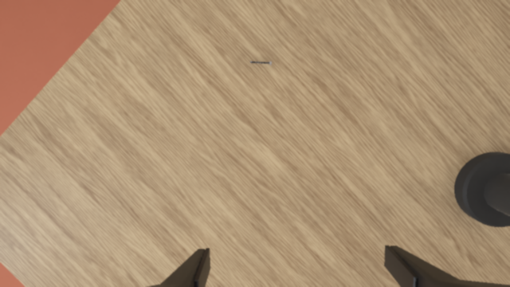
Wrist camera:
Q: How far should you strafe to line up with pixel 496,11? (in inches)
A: right by 10.3 inches
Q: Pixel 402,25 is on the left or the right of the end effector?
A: right
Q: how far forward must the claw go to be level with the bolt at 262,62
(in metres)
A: 0.271 metres
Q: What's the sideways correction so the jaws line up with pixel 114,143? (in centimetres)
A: left by 20.9 centimetres
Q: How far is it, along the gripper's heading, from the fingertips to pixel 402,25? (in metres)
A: 0.264 metres
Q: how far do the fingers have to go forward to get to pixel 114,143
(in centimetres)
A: 28.7 centimetres
